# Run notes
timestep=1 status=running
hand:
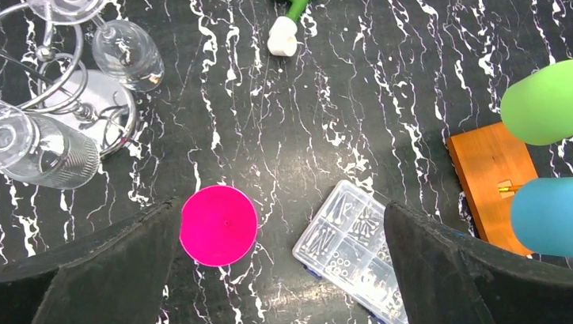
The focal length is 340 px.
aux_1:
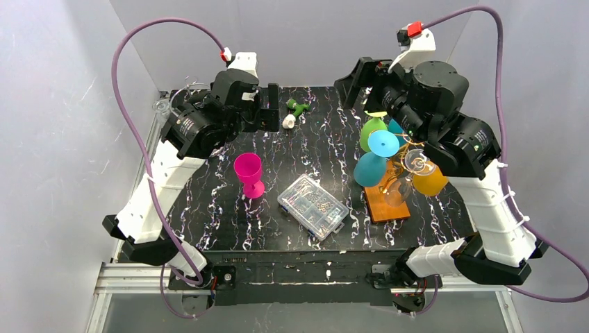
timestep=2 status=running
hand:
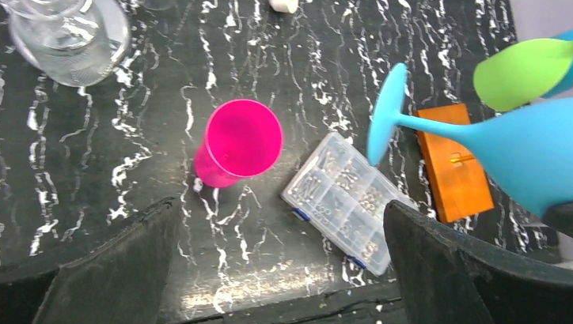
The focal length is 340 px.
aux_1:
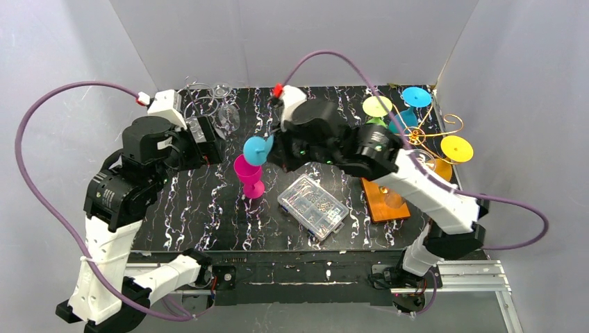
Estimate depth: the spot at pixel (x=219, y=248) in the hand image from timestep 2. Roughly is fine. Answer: 49 centimeters.
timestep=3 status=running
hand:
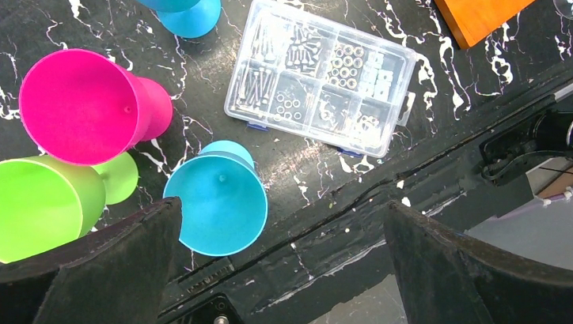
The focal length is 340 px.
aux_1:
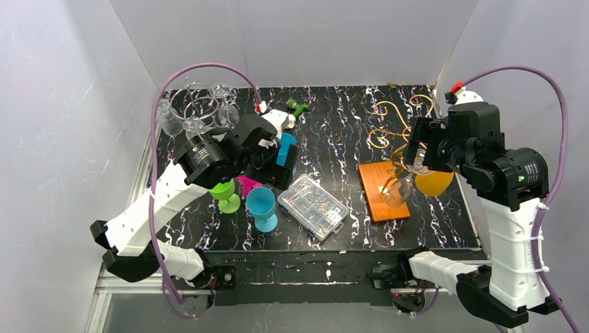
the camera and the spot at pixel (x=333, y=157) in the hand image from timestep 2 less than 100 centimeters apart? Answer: Yes.
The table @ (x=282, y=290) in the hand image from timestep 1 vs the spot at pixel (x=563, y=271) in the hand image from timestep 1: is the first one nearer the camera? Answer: No.
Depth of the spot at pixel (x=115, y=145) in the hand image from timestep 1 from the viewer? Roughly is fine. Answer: 51 centimeters.
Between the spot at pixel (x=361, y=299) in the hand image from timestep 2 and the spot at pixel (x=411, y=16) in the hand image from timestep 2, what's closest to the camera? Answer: The spot at pixel (x=361, y=299) in the hand image from timestep 2.
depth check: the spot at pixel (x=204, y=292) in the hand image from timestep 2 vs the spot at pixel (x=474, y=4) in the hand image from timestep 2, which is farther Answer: The spot at pixel (x=474, y=4) in the hand image from timestep 2.
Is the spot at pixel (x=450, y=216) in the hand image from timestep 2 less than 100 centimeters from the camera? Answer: Yes.
